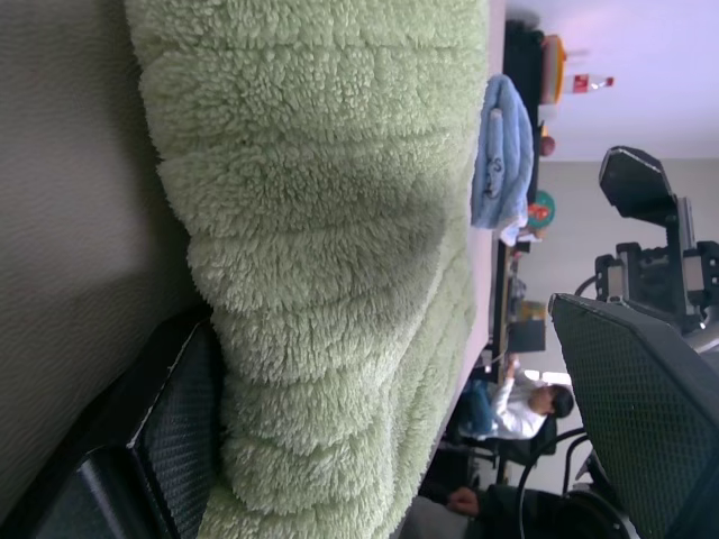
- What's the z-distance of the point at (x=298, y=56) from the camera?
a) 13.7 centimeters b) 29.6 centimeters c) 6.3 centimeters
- c
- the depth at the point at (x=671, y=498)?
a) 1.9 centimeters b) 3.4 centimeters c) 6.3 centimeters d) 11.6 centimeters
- c
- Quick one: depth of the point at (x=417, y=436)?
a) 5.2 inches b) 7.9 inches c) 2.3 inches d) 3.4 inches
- a
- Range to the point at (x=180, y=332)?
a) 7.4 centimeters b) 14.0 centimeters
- a
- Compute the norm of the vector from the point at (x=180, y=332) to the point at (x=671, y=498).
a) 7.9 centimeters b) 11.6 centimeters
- a
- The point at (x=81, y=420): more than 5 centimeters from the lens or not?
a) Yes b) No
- a
